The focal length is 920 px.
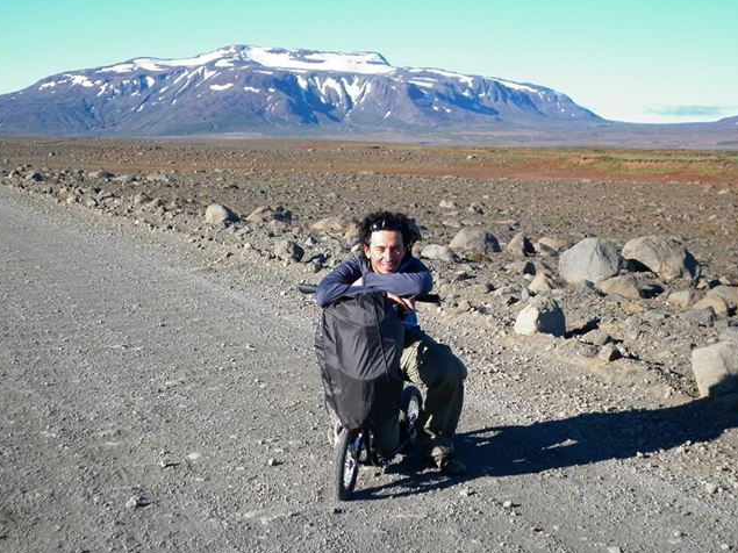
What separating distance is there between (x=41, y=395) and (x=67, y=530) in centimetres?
234

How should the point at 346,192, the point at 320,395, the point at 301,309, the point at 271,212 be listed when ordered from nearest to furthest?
the point at 320,395
the point at 301,309
the point at 271,212
the point at 346,192

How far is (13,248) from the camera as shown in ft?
45.2

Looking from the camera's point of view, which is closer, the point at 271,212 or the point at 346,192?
the point at 271,212

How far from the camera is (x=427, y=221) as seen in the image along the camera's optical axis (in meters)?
22.5

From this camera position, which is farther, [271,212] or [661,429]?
[271,212]

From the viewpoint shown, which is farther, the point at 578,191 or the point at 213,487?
the point at 578,191

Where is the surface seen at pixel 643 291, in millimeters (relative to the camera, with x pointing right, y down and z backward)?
(3500, 185, -11820)

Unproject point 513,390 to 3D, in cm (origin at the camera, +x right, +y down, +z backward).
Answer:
(108, 86, -691)

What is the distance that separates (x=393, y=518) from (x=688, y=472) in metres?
1.86

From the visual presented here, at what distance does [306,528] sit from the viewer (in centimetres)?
461

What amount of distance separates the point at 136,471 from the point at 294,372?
223 centimetres

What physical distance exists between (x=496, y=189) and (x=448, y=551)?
31424mm

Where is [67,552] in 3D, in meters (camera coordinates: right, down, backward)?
(-1.41, 1.30, -4.31)

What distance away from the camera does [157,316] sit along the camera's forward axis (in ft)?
30.4

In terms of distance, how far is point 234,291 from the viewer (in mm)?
10554

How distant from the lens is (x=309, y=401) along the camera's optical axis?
21.7ft

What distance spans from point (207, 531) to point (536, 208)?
23277 millimetres

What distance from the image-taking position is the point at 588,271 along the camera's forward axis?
12631 mm

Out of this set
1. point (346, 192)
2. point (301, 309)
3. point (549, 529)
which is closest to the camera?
point (549, 529)

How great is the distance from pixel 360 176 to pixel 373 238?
121ft

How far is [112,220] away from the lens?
17.2 meters

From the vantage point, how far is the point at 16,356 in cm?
771
